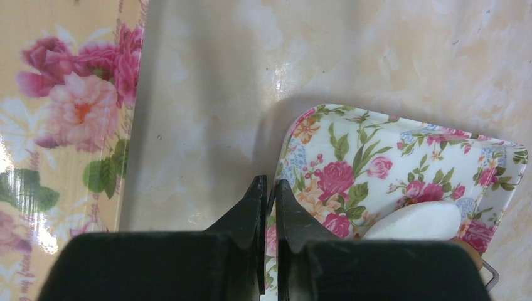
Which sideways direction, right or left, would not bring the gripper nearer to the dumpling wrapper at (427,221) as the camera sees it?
Left
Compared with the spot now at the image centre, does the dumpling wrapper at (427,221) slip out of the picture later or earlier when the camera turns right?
Later
